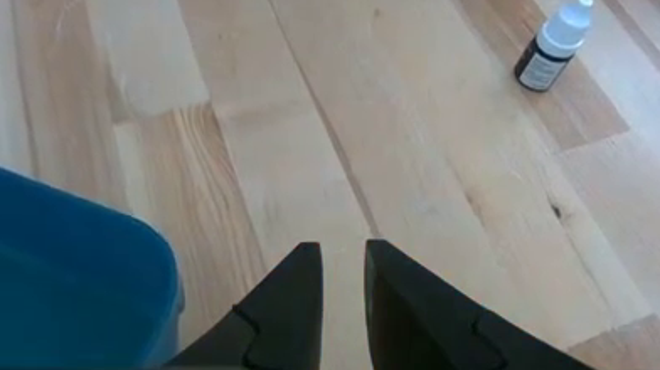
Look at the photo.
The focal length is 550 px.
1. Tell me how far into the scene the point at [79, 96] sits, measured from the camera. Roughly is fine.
237mm
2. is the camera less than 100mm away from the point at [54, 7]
no
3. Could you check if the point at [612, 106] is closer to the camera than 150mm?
no
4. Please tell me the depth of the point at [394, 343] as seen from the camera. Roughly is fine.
85mm
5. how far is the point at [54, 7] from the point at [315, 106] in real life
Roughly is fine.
141mm
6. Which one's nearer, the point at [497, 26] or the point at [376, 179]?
the point at [376, 179]
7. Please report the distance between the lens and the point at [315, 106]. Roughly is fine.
245mm
